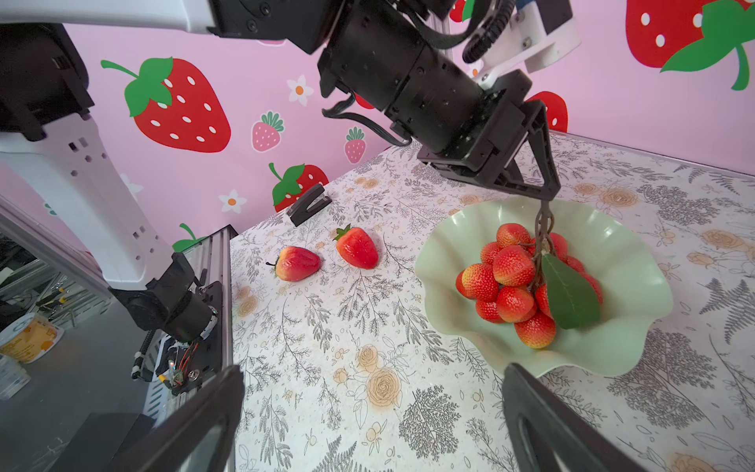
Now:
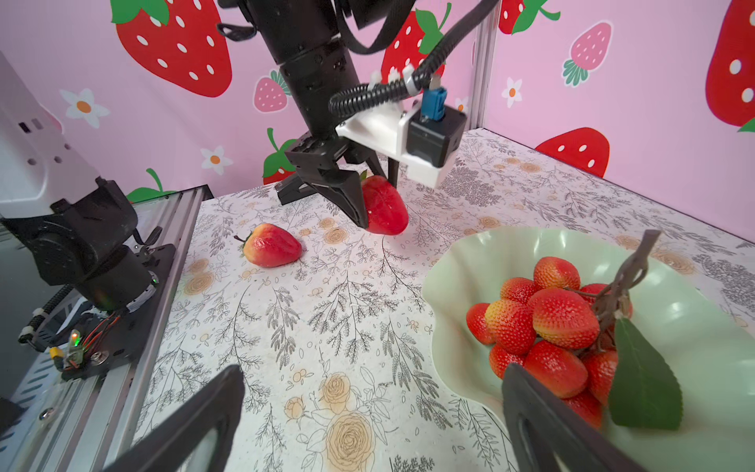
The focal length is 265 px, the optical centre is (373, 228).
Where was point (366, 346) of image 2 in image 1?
[384, 322]
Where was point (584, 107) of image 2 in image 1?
[537, 74]
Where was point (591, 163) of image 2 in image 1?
[554, 121]
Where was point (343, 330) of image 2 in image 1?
[365, 314]
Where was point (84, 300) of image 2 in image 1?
[166, 339]
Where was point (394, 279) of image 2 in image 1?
[397, 266]
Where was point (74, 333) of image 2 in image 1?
[171, 362]
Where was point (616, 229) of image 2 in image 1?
[575, 180]
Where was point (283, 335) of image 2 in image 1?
[321, 328]
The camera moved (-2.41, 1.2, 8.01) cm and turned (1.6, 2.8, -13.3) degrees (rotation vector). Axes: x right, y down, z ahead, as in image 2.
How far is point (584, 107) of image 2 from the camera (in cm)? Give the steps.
In image 1: (537, 74)
Lens distortion: small, but non-square pixels can throw off triangulation
Depth by eye ≈ 50.2 cm
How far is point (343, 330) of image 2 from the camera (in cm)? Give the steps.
In image 1: (365, 314)
Lens distortion: small
Corrected for the turn = (365, 314) rotated by (-1.6, -2.8, 13.3) degrees = (331, 317)
Parallax in y = 317 - 330 = -13 px
Pixels from centre = 317 - 228 = 89 px
Depth = (focal length * move down - pixels from centre * move ahead) / parallax = (265 * 1.2 - 89 * 8.01) / (-13) = (318 - 712.89) / (-13) = -394.89 / (-13) = 30.4 cm
